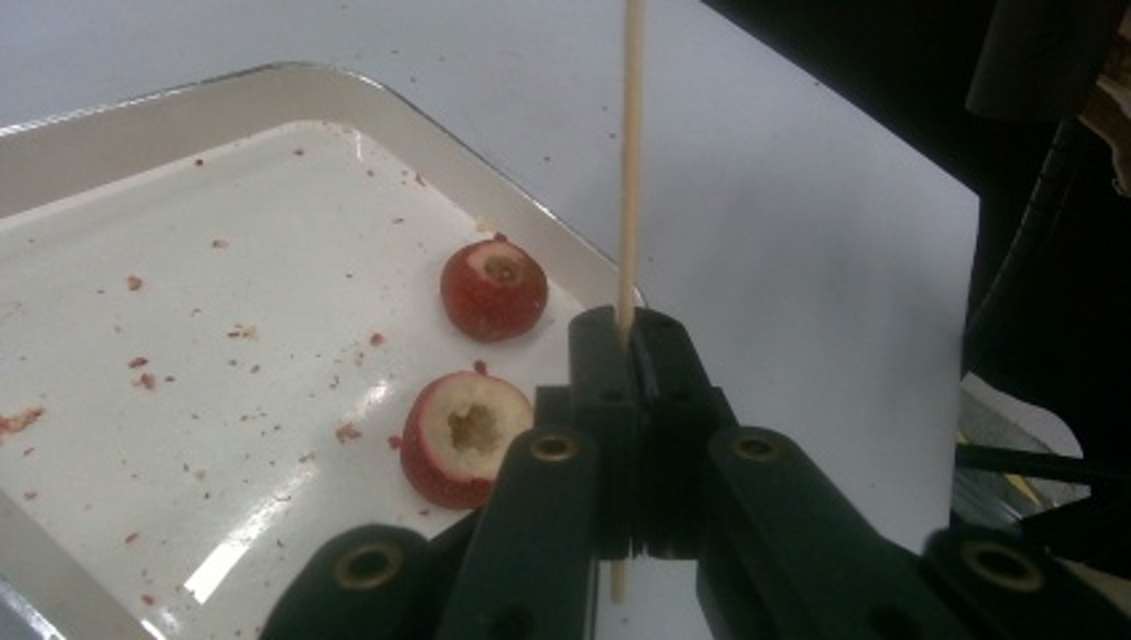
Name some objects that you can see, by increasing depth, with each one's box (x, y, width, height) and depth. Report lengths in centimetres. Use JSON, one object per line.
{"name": "red hollowed fruit", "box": [400, 371, 133, 138], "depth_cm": 13.2}
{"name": "white metal tray", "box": [0, 64, 616, 573], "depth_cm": 14.3}
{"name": "red hollowed fruit", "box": [440, 237, 107, 104], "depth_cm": 15.9}

